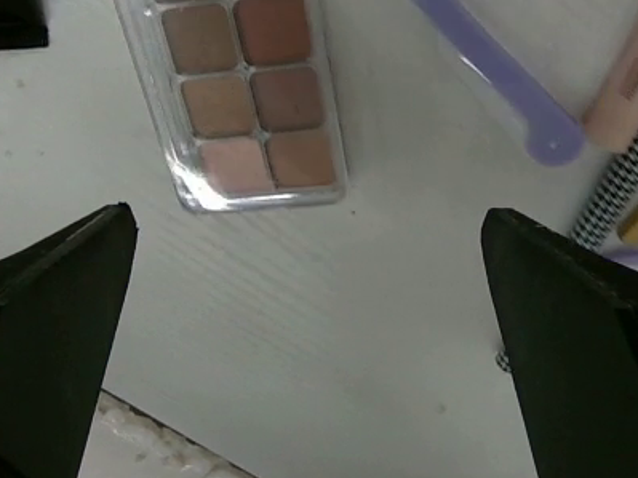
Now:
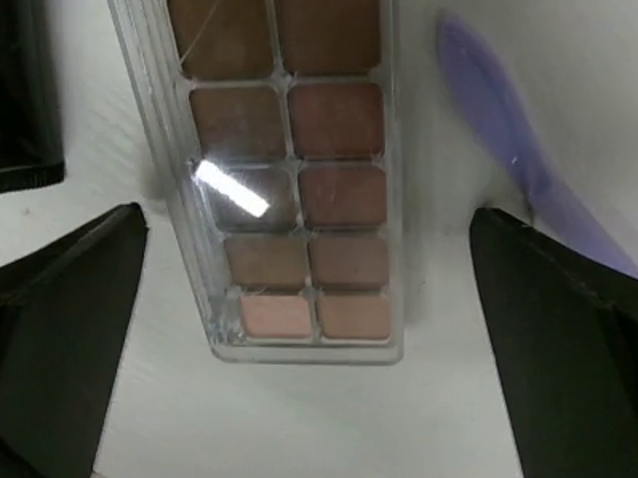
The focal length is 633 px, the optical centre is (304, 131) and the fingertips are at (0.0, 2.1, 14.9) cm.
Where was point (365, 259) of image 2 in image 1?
[301, 94]
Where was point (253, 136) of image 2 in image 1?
out of view
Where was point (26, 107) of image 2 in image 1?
out of view
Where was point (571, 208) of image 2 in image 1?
[470, 28]
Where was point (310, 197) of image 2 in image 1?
[246, 32]
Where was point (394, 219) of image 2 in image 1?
[319, 49]
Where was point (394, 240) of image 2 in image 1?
[323, 71]
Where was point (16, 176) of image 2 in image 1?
[10, 33]
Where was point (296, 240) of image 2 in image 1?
[240, 78]
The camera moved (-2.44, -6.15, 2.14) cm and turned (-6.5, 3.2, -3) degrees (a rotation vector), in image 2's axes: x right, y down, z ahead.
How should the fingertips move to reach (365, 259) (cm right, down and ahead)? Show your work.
Match in image 1: (301, 94)
Lens distortion: small
Without the rotation = (301, 94) rotated by (6.5, -3.2, 3) degrees = (269, 20)
Shift in y = 20 - 259 = -239 px
Pixels from centre = 20 - 131 = -111 px
Depth = (focal length · move down - pixels from centre · move ahead) / shift = (633 · (-6.15) - (-111) · 2.14) / (-239) = (-3892.95 - (-237.54)) / (-239) = -3655.41 / (-239) = 15.3 cm
Right of the camera = (x - centre x) · depth / focal length = (365 - 304) · 15.3 / 633 = 1.5 cm
Down from the camera = (y - centre y) · depth / focal length = (259 - 131) · 15.3 / 633 = 3.1 cm
Offset = (right, down, depth) - fingertips = (1.5, 3.1, 15.3) - (0.0, 2.1, 14.9) = (1.5, 1.0, 0.4) cm
Between the fingers? maybe
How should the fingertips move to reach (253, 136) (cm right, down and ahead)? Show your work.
Match in image 1: out of view, so can't triangulate
Estimated depth ≈ 13.4 cm
Right of the camera = (x - centre x) · depth / focal length = (253 - 304) · 13.4 / 633 = -1.1 cm
Down from the camera = (y - centre y) · depth / focal length = (136 - 131) · 13.4 / 633 = 0.1 cm
Offset = (right, down, depth) - fingertips = (-1.1, 0.1, 13.4) - (0.0, 2.1, 14.9) = (-1.1, -2.0, -1.5) cm
Between the fingers? no
